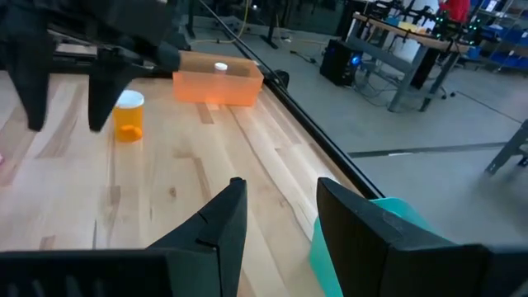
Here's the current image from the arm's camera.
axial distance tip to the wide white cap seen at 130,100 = 11.4 in
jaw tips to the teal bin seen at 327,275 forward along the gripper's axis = 4.1 in
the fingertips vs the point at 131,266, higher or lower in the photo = higher
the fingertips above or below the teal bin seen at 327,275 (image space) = above
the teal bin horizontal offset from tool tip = 2.1 in right
